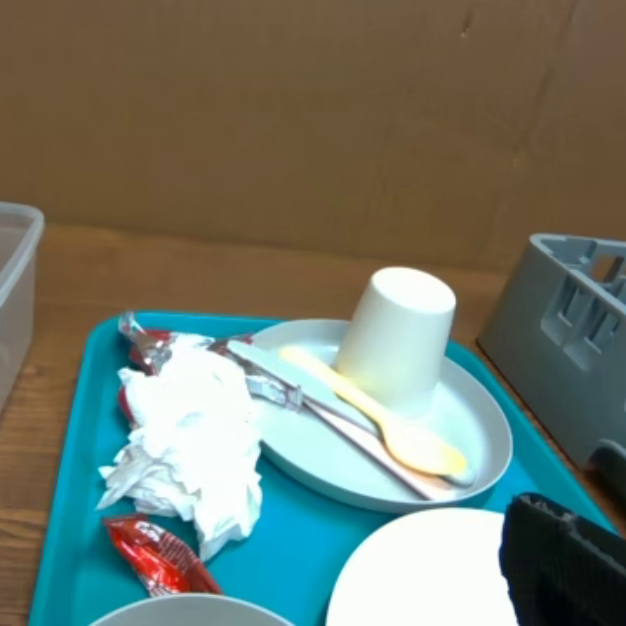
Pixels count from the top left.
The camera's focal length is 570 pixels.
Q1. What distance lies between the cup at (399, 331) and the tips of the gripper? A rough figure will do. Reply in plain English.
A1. The distance from the fingertips to the cup at (399, 331) is 29 centimeters.

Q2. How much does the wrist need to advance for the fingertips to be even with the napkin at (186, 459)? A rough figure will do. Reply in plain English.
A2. The napkin at (186, 459) lies ahead of the gripper tips, along the gripper axis, by 14 centimeters.

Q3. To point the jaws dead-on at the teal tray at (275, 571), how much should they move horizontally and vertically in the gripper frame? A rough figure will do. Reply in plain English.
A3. In the end effector's frame, pointing the fingers straight at the teal tray at (275, 571) calls for a shift of 2 centimeters right and 16 centimeters down.

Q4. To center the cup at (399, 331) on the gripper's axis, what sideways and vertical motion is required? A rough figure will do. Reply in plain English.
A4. The in-plane displacement from the gripper axis to the cup at (399, 331) amounts to 11 centimeters right and 10 centimeters down.

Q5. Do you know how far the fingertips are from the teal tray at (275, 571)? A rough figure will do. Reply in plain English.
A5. The teal tray lies roughly 20 centimeters from the fingertips.

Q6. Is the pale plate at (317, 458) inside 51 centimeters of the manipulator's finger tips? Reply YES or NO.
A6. YES.

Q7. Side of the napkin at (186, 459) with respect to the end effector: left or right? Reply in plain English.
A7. In this image, the napkin at (186, 459) sits on the gripper's left.

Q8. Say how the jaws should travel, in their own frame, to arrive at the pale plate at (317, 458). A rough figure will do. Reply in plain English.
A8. Measured from the fingertips in the gripper's own frame, the pale plate at (317, 458) lies 5 centimeters right, 15 centimeters down and 20 centimeters forward.

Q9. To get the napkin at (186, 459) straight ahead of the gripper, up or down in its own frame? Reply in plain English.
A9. For pointing at the napkin at (186, 459), the required vertical shift in gripper coordinates is down.

